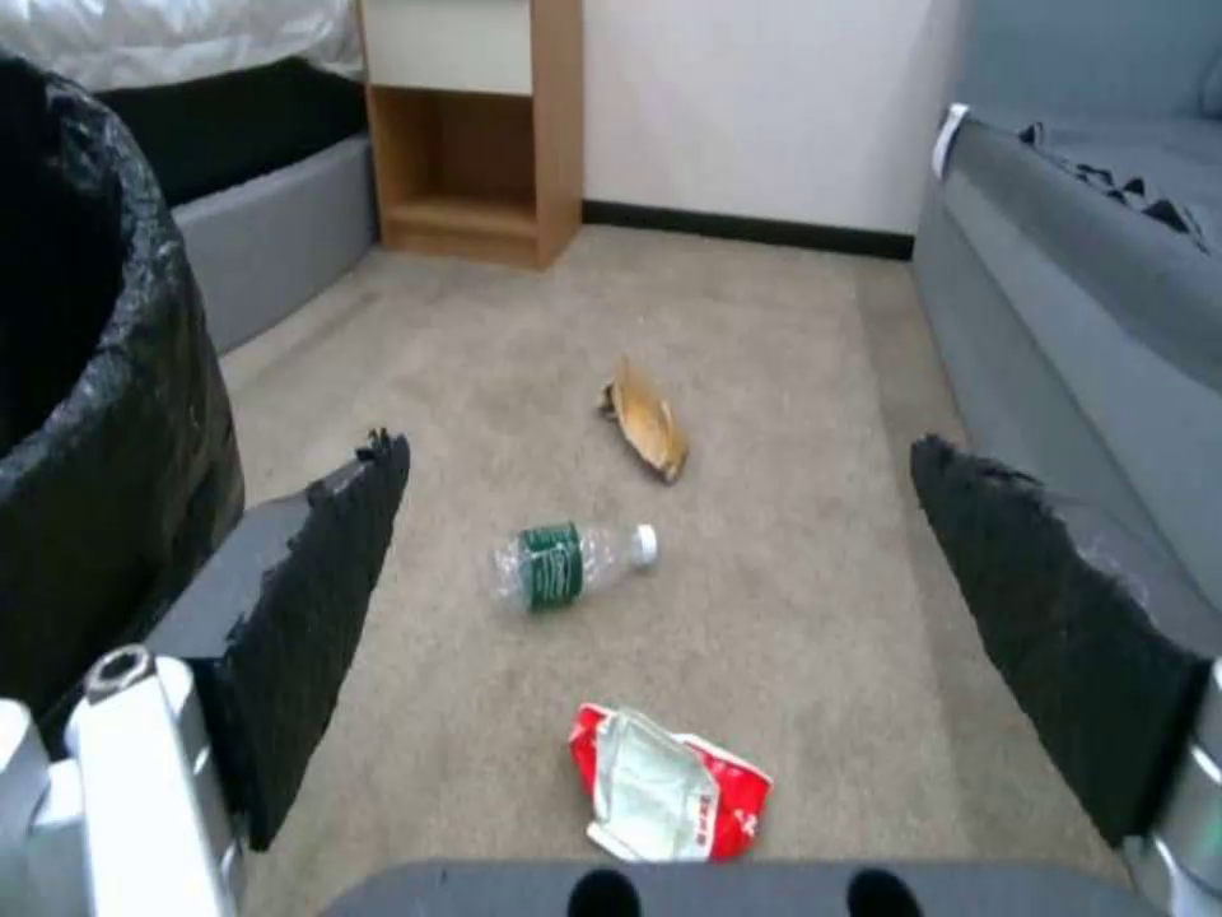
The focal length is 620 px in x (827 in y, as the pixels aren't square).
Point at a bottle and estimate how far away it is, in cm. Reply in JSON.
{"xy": [554, 564], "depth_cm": 62.3}
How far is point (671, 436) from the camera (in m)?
0.826
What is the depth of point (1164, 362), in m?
0.462
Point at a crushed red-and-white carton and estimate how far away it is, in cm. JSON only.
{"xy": [676, 797], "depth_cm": 46.4}
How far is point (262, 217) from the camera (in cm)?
108.9
